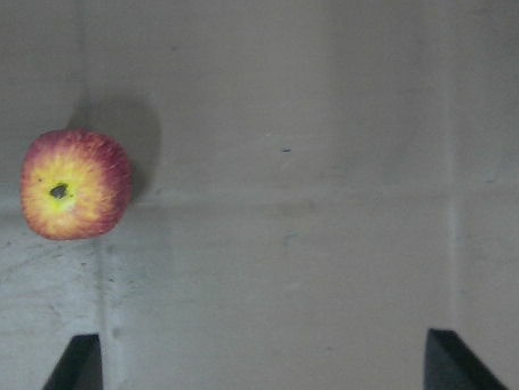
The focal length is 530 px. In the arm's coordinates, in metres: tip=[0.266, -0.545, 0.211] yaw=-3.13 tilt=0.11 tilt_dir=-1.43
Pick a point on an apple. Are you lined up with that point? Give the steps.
Apple: pixel (77, 170)
Where the gripper would land: (245, 240)
Error right in the picture ~ -0.097 m
Error up in the picture ~ 0.052 m
Picture right, in the arm's axes = (cos(yaw), sin(yaw)) = (cos(-3.13), sin(-3.13)) = (-1.000, -0.012)
Picture up, in the arm's axes = (-sin(yaw), cos(yaw)) = (0.012, -1.000)
Move = error right * picture right + error up * picture up = -0.097 * (-1.000, -0.012) + 0.052 * (0.012, -1.000) = (0.098, -0.051) m
Goal = tip + move = (0.266, -0.545) + (0.098, -0.051) = (0.364, -0.596) m
Distance to move = sqrt(0.098**2 + (-0.051)**2) = 0.110 m
Lined up (within 0.02 m)? 0.110 >= 0.02, so no
